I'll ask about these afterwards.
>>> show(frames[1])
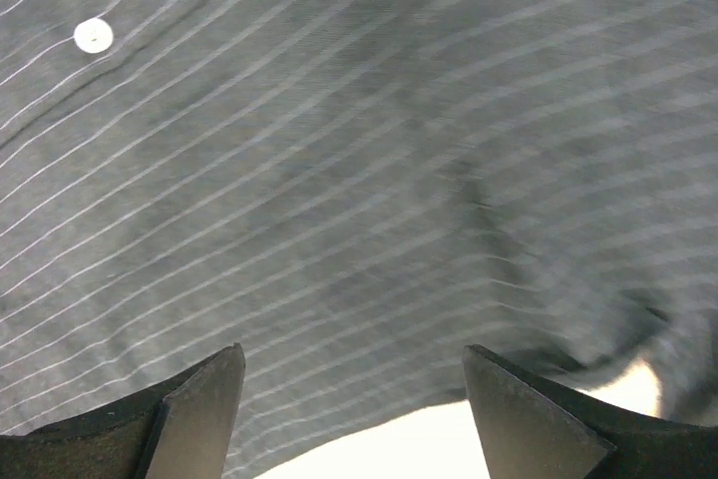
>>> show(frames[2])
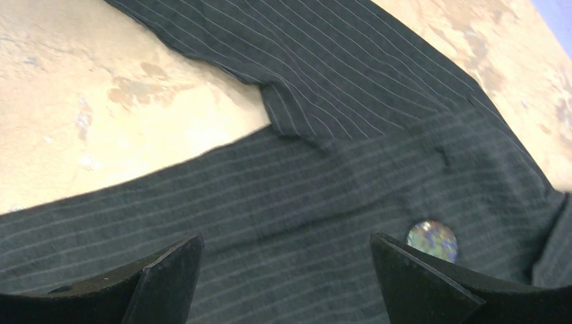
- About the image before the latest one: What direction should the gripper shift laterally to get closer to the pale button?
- Left.
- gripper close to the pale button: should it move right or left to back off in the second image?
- Left.
